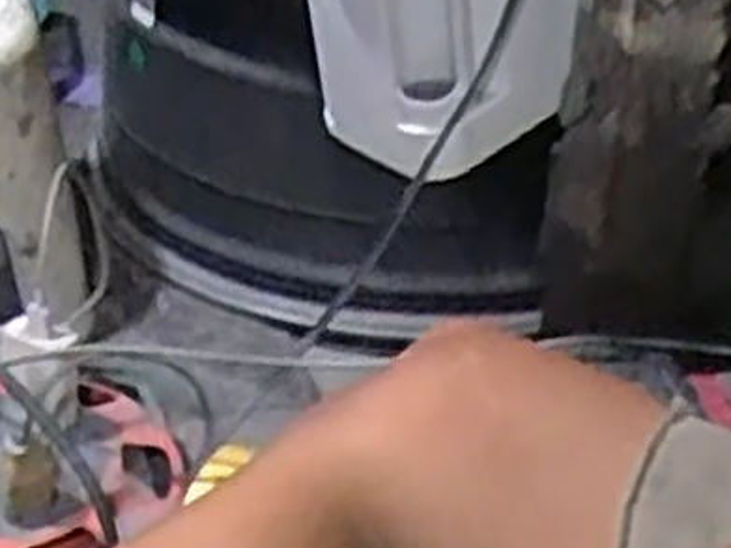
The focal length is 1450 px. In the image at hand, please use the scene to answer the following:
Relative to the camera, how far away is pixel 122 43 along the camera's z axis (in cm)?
108.8

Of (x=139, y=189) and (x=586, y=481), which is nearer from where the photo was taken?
(x=586, y=481)

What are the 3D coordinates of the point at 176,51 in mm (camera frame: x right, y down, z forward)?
(-131, -154, 993)

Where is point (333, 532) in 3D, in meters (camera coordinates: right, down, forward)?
(-0.012, 0.097, 0.549)

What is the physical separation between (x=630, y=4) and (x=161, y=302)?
480mm

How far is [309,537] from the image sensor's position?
55.3 cm

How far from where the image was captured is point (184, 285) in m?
1.05

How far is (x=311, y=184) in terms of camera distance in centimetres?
100.3

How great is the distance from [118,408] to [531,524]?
1.164 feet

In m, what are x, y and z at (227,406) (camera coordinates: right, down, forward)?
(-0.093, 0.089, 0.973)

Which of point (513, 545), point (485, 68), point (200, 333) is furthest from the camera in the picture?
point (200, 333)

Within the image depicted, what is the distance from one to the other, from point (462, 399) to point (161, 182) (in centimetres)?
56.3

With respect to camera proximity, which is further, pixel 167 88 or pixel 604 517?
pixel 167 88

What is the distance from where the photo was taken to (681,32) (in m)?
0.69

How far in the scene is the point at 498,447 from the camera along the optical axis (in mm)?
540

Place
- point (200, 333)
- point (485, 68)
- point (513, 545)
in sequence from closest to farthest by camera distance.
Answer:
point (513, 545) → point (485, 68) → point (200, 333)

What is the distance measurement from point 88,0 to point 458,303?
22.01 inches

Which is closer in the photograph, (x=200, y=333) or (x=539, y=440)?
(x=539, y=440)

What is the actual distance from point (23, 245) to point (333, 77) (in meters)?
0.31

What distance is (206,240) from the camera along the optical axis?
3.426ft

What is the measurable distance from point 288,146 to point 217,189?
0.07 meters

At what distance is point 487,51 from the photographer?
2.238ft

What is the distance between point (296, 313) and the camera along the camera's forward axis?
1031 mm
